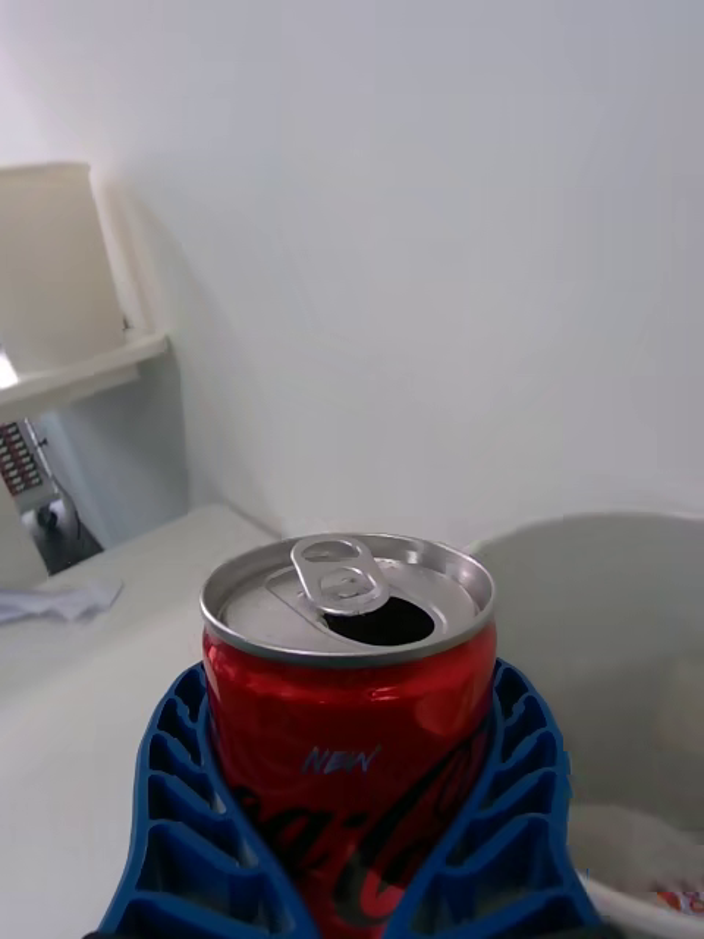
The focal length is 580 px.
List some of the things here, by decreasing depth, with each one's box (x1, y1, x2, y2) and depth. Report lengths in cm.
1. white plastic bin: [0, 163, 123, 376]; 80.6 cm
2. white paper: [0, 580, 123, 624]; 72.2 cm
3. white bucket: [468, 514, 704, 939]; 34.2 cm

